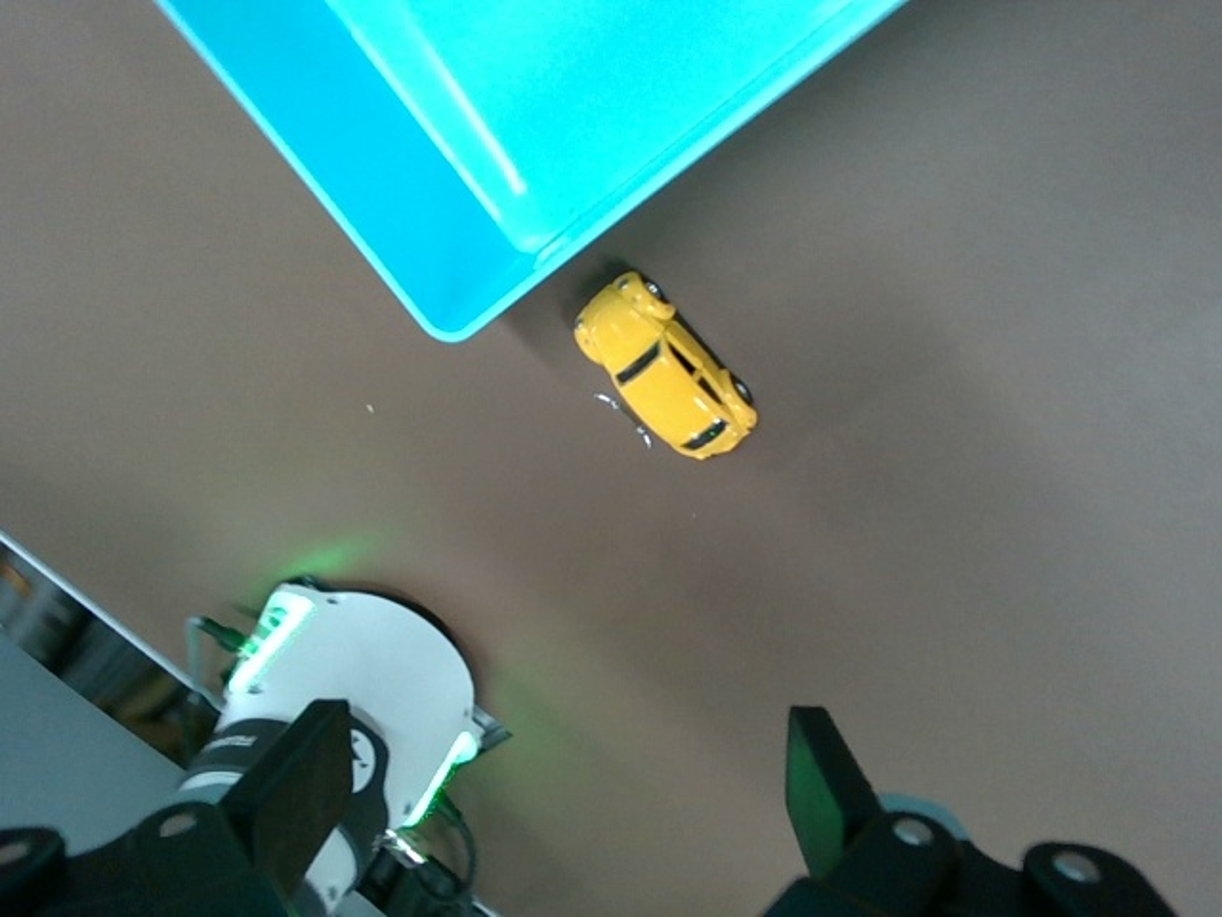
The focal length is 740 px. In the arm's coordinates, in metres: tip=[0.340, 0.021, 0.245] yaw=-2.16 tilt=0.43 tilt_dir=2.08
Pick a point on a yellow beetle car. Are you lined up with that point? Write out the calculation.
Yellow beetle car: at (676, 386)
Spot straight below the gripper: (688, 390)
Error right in the picture: about -0.006 m
Error up in the picture: about 0.001 m
Picture right, in the arm's axes = (cos(yaw), sin(yaw)) = (cos(-2.16), sin(-2.16)) = (-0.556, -0.831)
Picture up, in the arm's axes = (-sin(yaw), cos(yaw)) = (0.831, -0.556)
Move = error right * picture right + error up * picture up = -0.006 * (-0.556, -0.831) + 0.001 * (0.831, -0.556) = (0.004, 0.004) m
New position = tip + move = (0.340, 0.021) + (0.004, 0.004) = (0.344, 0.025) m
Length of the move = sqrt(0.004^2 + 0.004^2) = 0.006 m
Lined up (within 0.02 m)? 0.006 < 0.02, so yes
